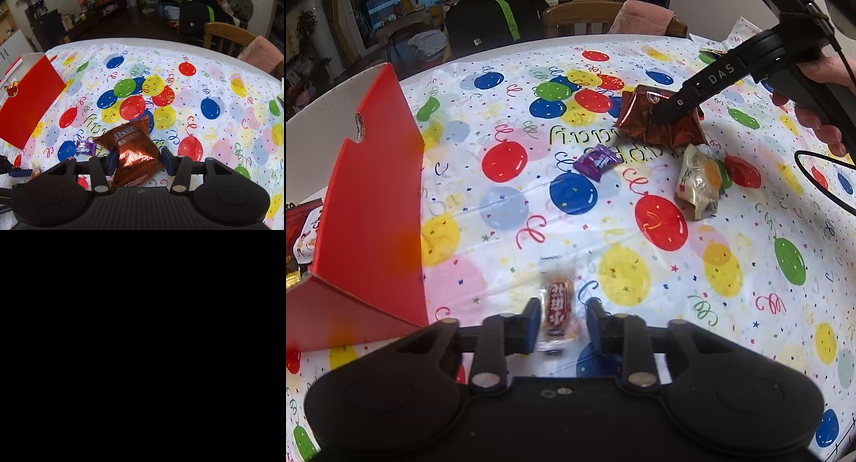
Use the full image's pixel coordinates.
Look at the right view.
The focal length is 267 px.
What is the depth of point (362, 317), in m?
0.104
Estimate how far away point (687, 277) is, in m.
0.175
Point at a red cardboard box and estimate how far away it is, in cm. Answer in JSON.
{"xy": [371, 213], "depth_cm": 11.9}
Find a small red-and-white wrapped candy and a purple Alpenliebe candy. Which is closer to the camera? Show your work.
Small red-and-white wrapped candy: at (557, 308), depth ≈ 15.1 cm
Purple Alpenliebe candy: at (598, 162), depth ≈ 21.3 cm
Depths: 15.1 < 21.3
Answer: small red-and-white wrapped candy
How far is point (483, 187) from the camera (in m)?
0.210
